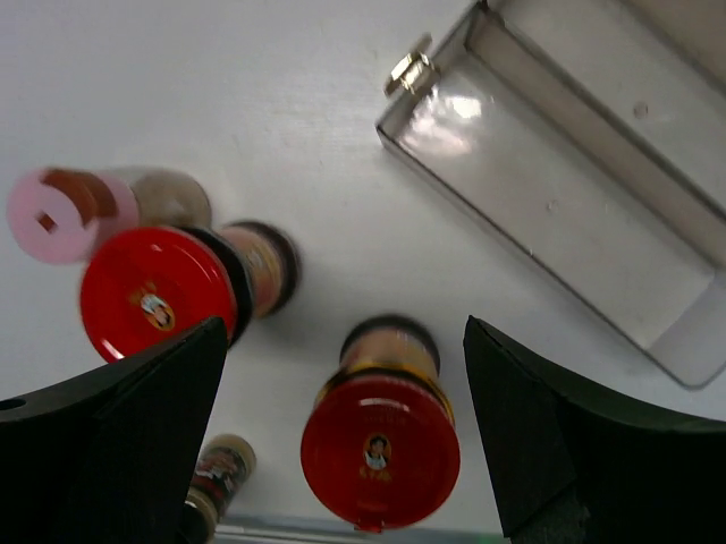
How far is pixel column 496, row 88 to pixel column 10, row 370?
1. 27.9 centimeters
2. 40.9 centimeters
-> 2.
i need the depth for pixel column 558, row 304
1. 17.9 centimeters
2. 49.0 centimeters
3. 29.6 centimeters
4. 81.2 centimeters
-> 3.
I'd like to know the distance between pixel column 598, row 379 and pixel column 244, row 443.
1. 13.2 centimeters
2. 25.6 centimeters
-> 2.
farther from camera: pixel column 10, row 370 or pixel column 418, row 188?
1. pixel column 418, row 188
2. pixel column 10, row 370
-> 2.
